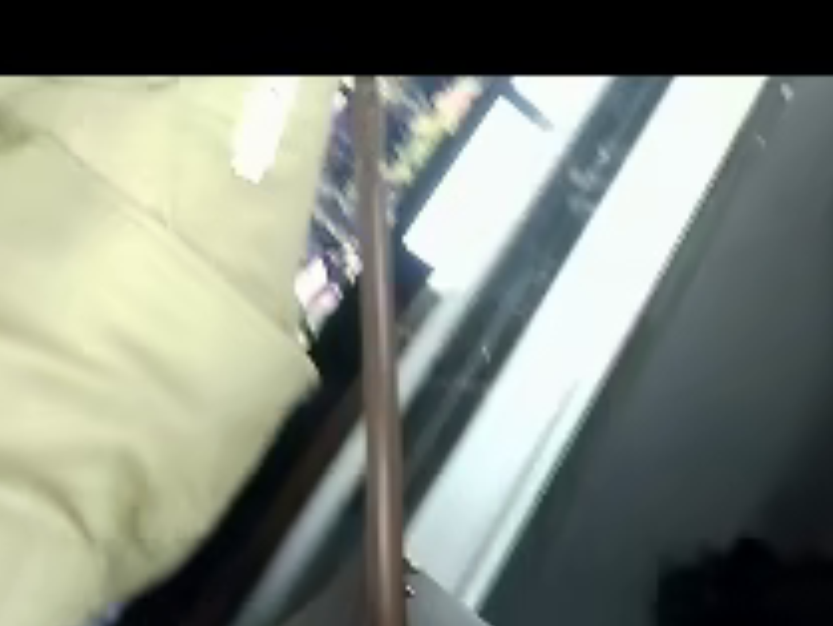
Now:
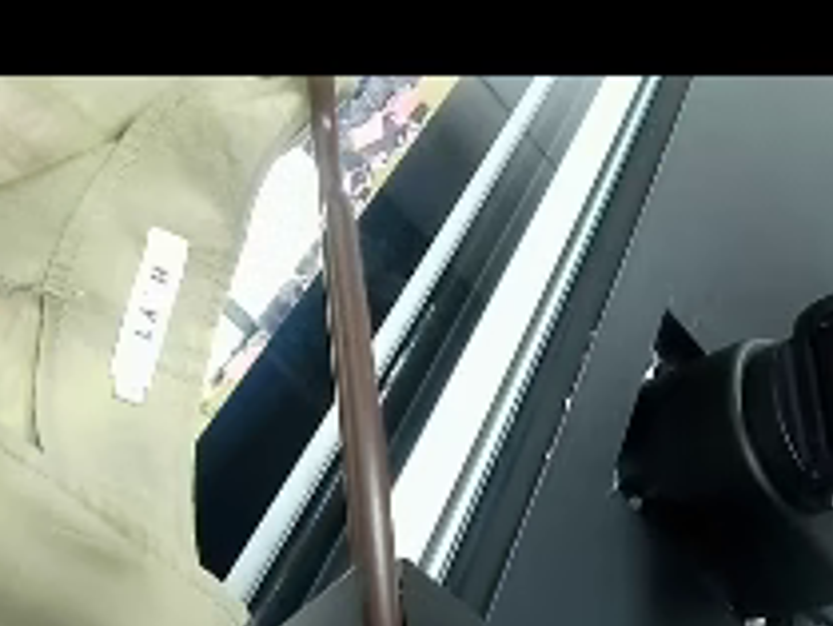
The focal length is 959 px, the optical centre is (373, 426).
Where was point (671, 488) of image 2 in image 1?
out of view
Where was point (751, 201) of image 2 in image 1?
out of view
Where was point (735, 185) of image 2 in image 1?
out of view
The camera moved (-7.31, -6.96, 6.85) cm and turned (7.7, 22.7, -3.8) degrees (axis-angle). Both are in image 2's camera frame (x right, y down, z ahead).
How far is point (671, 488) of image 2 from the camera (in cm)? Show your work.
Same point in image 1: out of view, so can't triangulate
Depth ~ 41.7 cm
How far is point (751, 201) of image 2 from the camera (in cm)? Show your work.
Same point in image 1: out of view, so can't triangulate
Depth ~ 57.1 cm
